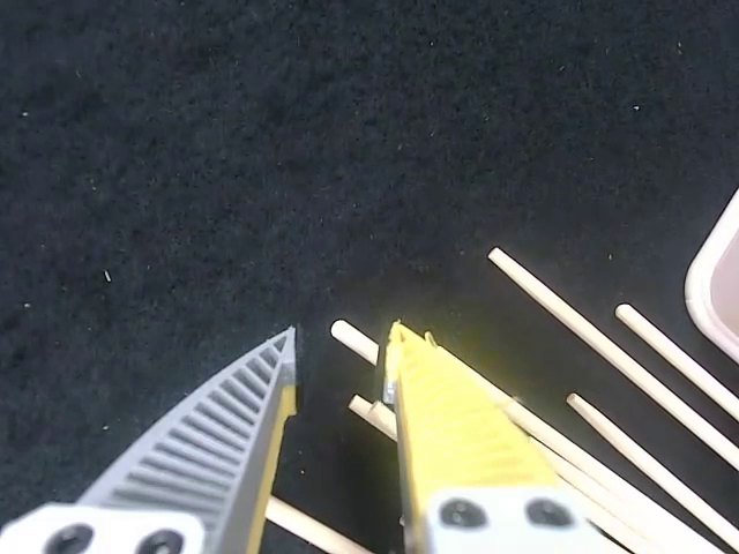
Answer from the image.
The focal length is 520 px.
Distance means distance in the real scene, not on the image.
The distance from the spot at pixel [479, 164] to the spot at pixel [163, 159] is 108 mm.
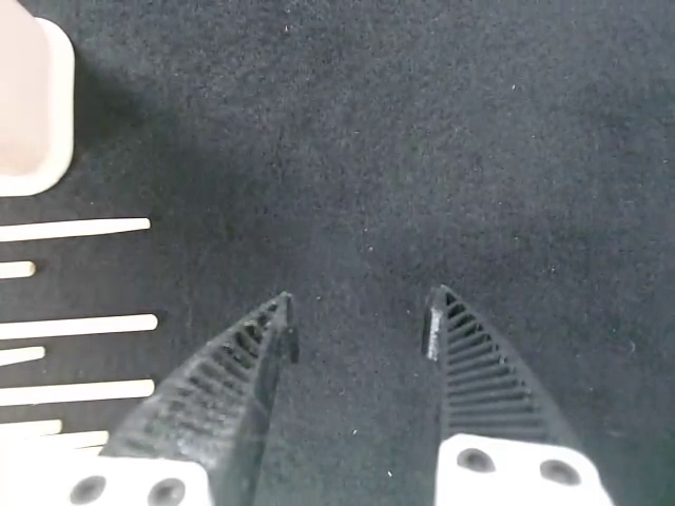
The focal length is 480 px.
The distance from the spot at pixel [623, 387] to the spot at pixel [594, 300] is 32 mm.
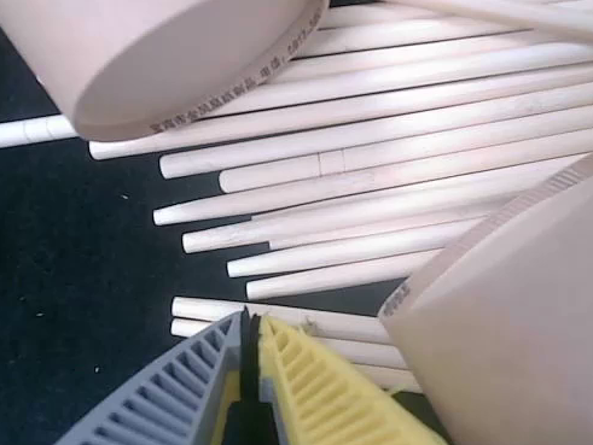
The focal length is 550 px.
The distance from the spot at pixel [532, 33] to the spot at pixel [11, 269] is 147 mm.
